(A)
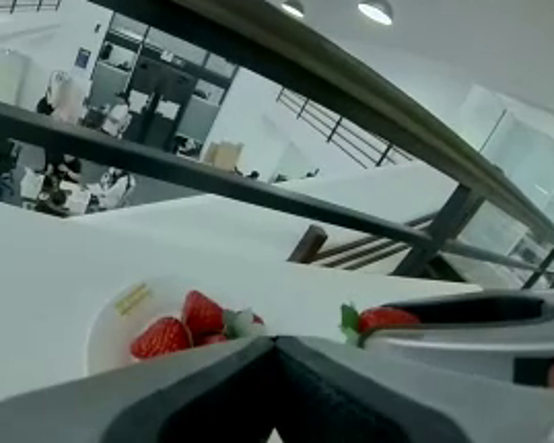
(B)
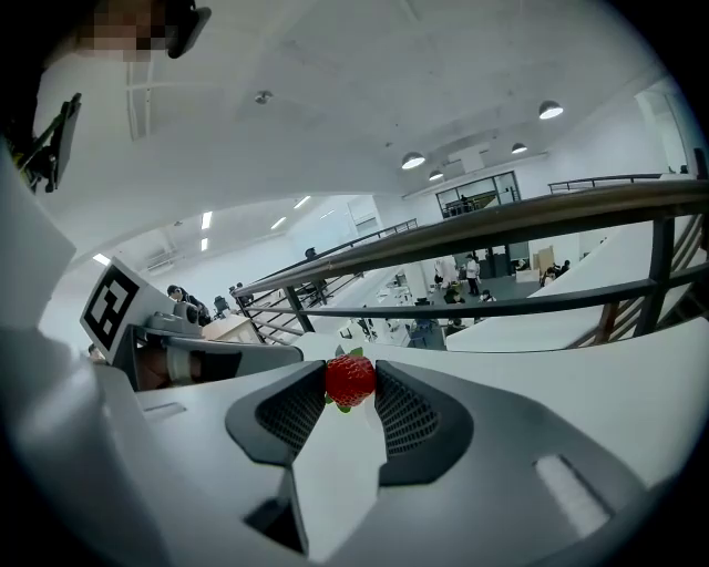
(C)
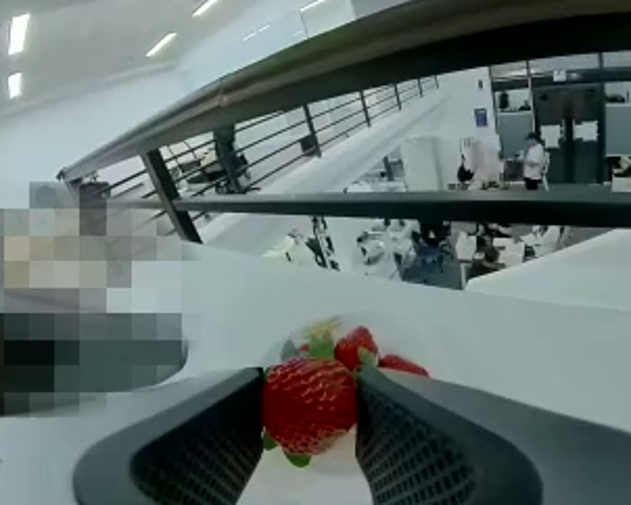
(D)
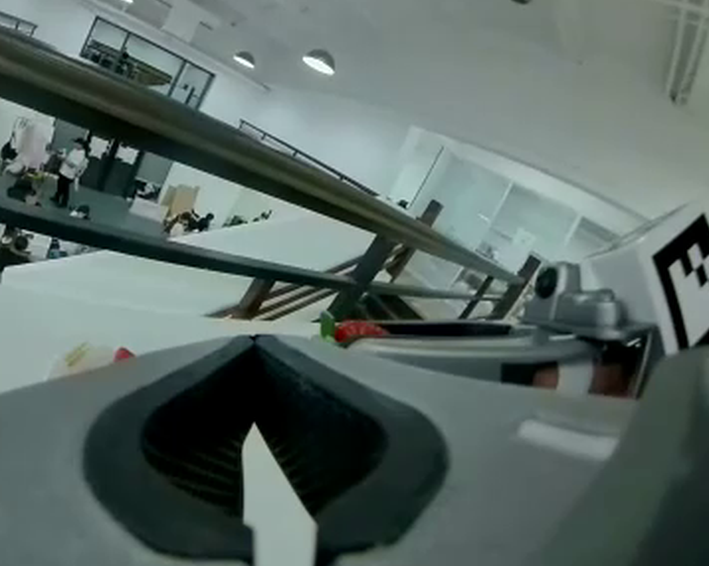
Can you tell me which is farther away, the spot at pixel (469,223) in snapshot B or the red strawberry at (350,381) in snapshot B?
The spot at pixel (469,223) in snapshot B
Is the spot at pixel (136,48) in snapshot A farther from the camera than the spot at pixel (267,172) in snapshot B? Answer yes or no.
Yes
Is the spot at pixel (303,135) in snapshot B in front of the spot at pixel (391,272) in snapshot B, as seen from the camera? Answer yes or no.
Yes
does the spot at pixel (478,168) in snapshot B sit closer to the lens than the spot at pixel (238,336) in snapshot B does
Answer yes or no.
No
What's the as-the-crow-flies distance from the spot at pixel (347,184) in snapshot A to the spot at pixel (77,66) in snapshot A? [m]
6.93 meters
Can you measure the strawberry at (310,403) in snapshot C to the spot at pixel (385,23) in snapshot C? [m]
0.33 meters
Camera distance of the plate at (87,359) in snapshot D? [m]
0.22 meters
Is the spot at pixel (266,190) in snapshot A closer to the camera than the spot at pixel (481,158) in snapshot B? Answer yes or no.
Yes
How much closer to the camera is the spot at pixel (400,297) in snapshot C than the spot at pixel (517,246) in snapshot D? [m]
5.00 meters
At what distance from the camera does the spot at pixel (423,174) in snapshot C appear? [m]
7.67 meters
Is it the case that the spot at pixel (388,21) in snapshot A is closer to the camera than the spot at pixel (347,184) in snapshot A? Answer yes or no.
No
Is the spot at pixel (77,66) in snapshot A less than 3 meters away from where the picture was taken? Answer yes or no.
No
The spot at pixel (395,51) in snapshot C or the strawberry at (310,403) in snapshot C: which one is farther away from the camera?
The spot at pixel (395,51) in snapshot C
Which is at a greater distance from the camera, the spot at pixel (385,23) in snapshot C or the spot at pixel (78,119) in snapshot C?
The spot at pixel (78,119) in snapshot C
